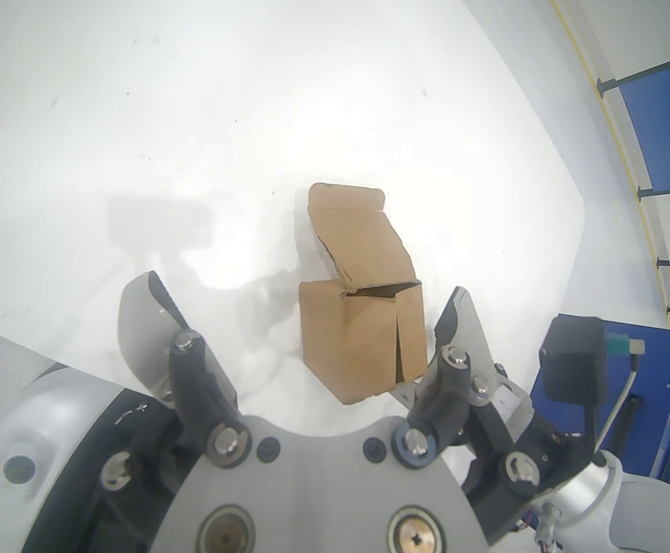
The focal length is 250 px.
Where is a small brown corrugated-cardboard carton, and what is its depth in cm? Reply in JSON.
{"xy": [364, 331], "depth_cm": 18.2}
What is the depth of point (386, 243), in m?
0.218
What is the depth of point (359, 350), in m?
0.183
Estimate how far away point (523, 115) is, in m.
0.386
